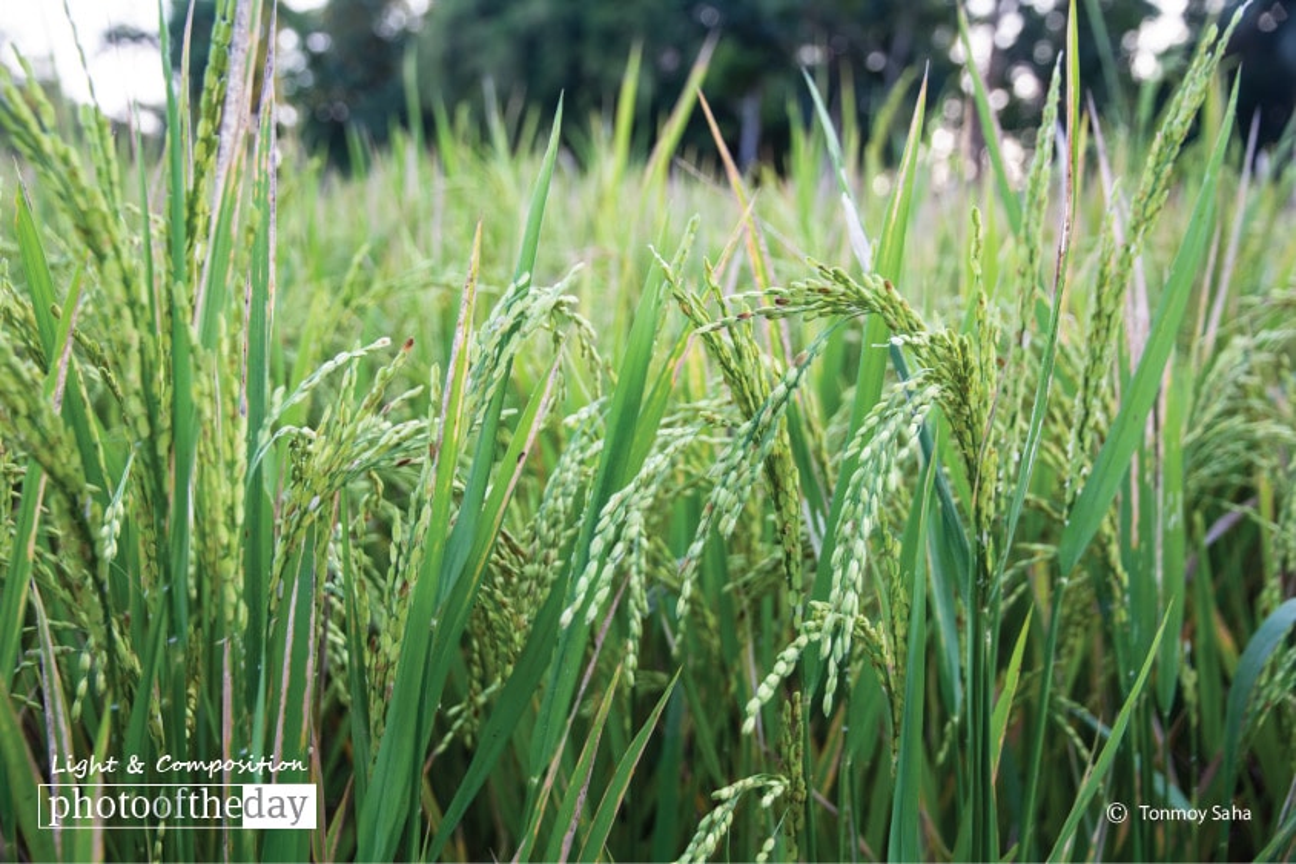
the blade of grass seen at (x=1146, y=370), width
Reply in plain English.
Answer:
To grasp the blade of grass seen at (x=1146, y=370), the gripper must open about 0.012 m.
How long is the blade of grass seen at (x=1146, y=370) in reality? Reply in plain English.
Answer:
The object referred to as the blade of grass seen at (x=1146, y=370) is roughly 0.270 m long.
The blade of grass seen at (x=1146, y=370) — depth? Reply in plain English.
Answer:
The distance from the camera to the blade of grass seen at (x=1146, y=370) comes out to 0.561 m.
